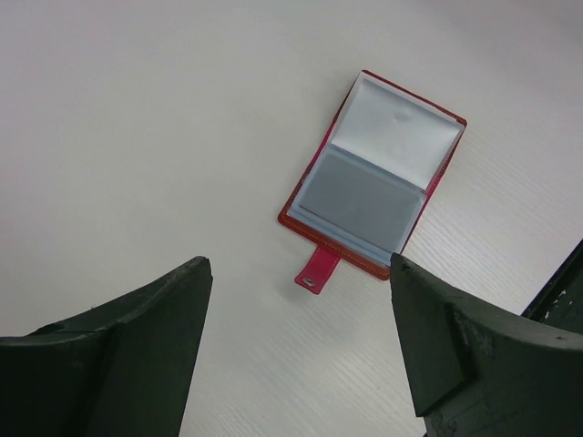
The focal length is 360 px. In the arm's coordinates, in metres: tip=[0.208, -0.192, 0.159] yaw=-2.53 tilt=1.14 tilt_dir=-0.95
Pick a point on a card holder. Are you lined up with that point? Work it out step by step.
Card holder: at (357, 202)
Where the gripper would land, going straight down: (303, 286)
Gap right in the image ≈ 0.044 m
Gap up in the image ≈ 0.069 m
Image right, in the arm's axes = (cos(yaw), sin(yaw)) = (cos(-2.53), sin(-2.53)) = (-0.819, -0.574)
Image up, in the arm's axes = (-sin(yaw), cos(yaw)) = (0.574, -0.819)
Move = gap right × image right + gap up × image up = 0.044 × (-0.819, -0.574) + 0.069 × (0.574, -0.819) = (0.004, -0.082) m
Goal = tip + move = (0.208, -0.192) + (0.004, -0.082) = (0.212, -0.274) m
Length of the move = √(0.004² + (-0.082)²) = 0.082 m
Lined up (within 0.02 m)? 0.082 ≥ 0.02, so no
